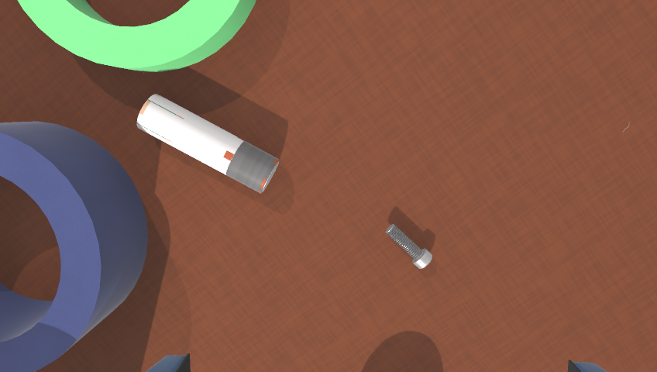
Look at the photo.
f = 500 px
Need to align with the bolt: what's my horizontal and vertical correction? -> 2.3 cm right and 0.7 cm up
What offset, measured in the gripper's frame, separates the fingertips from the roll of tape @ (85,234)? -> 11.4 cm left, 2.2 cm up and 6.3 cm forward
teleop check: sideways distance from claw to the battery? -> 7.1 cm left
